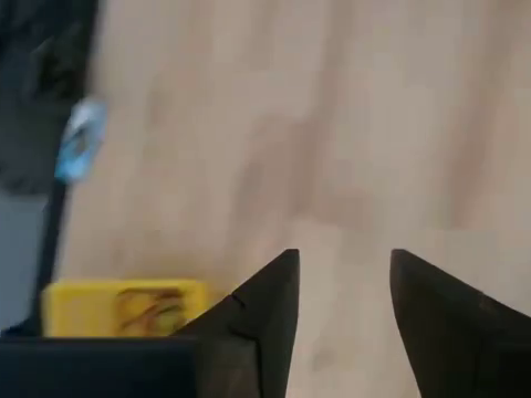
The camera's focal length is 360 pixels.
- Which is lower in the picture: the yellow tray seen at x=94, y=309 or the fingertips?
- In the picture, the yellow tray seen at x=94, y=309 appears lower than the fingertips.
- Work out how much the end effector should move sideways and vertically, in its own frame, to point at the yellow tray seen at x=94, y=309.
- It's 0.189 m left and 0.126 m down.
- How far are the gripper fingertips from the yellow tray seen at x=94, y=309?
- 0.268 m, roughly.
